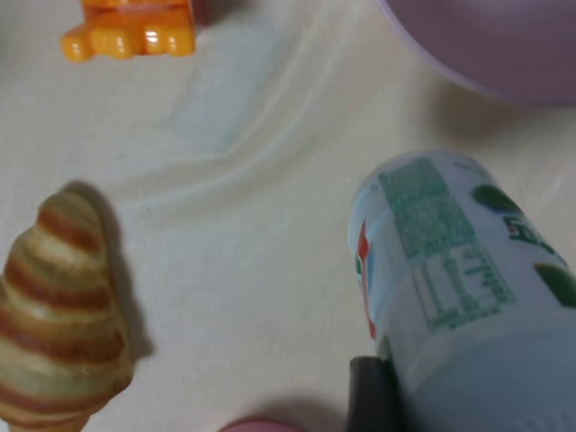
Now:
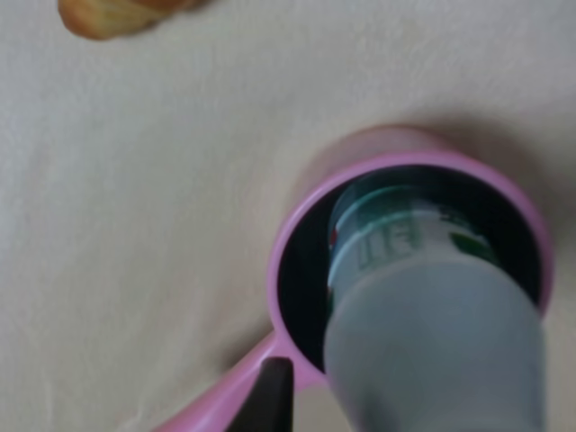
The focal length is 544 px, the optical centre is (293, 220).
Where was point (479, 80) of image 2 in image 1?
[266, 377]
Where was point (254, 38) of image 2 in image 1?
[134, 400]
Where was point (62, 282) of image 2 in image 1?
out of view
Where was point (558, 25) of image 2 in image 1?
[291, 338]
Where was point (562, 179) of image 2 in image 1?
[345, 407]
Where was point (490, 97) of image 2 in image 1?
[278, 382]
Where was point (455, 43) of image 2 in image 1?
[242, 365]
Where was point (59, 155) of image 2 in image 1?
out of view
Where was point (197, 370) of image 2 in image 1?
out of view
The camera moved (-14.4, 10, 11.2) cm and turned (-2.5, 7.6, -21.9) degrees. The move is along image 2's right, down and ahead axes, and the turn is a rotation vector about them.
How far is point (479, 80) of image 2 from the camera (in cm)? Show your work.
Same point in image 1: (266, 377)
Lens distortion: small
Without the rotation = (266, 377) rotated by (2.5, -7.6, 21.9) degrees = (142, 320)
Shift in x = 142 − 479 = -337 px
Pixels from centre = 142 − 293 = -151 px
Depth = (focal length × move right − pixels from centre × move ahead) / shift = (544 × (-14.4) − (-151) × 11.2) / (-337) = (-7833.6 − (-1691.2)) / (-337) = -6142.4 / (-337) = 18.2 cm
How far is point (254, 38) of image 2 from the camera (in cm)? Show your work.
Same point in image 1: (134, 400)
Lens distortion: small
Without the rotation = (134, 400) rotated by (2.5, -7.6, 21.9) degrees = (1, 295)
Shift in y = 295 − 38 = 257 px
Pixels from centre = 295 − 220 = 75 px
Depth = (focal length × move down − pixels from centre × move ahead) / shift = (544 × 10 − 75 × 11.2) / 257 = (5440 − 840) / 257 = 4600 / 257 = 17.9 cm
